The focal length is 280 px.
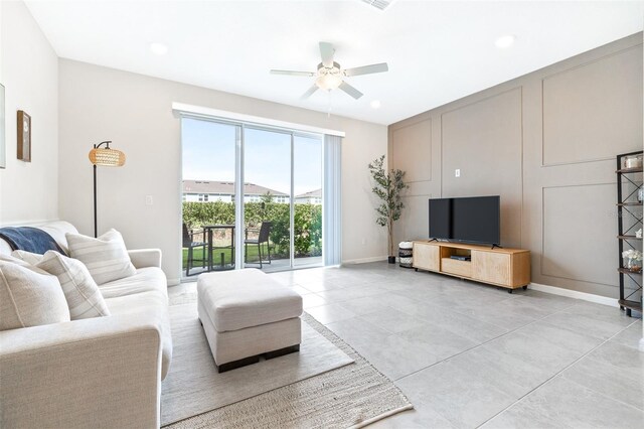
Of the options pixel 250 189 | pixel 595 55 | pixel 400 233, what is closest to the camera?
pixel 595 55

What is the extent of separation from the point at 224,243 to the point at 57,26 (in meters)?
3.03

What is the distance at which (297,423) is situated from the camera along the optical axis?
1.35 m

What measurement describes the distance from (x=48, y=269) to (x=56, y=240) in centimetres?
123

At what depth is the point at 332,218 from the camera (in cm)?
529

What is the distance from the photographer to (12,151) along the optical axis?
7.11ft

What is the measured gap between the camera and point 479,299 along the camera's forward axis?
3.25 m

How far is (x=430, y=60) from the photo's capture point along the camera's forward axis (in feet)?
10.9

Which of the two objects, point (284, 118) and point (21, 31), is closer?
point (21, 31)

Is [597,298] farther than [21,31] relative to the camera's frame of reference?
Yes

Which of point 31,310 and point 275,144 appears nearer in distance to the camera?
point 31,310

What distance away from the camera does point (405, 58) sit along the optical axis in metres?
3.28

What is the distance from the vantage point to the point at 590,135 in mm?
3156

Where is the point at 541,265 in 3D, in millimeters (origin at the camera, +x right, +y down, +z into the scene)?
(2845, 658, 3588)

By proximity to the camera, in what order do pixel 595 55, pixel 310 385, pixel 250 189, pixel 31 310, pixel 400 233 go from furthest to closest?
pixel 400 233
pixel 250 189
pixel 595 55
pixel 310 385
pixel 31 310

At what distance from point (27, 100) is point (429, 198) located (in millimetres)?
5292

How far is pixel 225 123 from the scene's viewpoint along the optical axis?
436cm

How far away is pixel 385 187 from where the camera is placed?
563 cm

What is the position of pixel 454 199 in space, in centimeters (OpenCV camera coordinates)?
(207, -23, 435)

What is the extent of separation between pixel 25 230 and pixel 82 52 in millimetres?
2479

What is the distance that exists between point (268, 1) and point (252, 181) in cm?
263

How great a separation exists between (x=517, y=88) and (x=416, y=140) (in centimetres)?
178

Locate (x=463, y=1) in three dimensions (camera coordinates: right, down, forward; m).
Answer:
(1.20, -1.81, 2.36)
